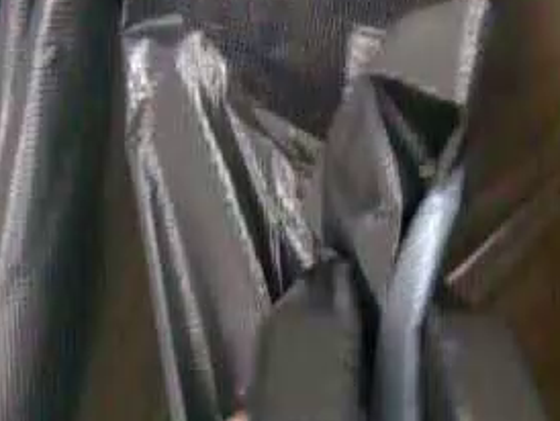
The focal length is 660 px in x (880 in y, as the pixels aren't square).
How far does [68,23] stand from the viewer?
0.531ft

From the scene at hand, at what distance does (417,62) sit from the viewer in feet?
0.402

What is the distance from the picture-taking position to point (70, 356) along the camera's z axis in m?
0.174

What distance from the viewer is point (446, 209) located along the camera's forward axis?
0.120 m

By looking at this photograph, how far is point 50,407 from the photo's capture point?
0.558ft

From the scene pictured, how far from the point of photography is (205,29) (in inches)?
6.71

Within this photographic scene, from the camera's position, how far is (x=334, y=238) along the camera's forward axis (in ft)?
0.428

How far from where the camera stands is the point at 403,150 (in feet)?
0.399
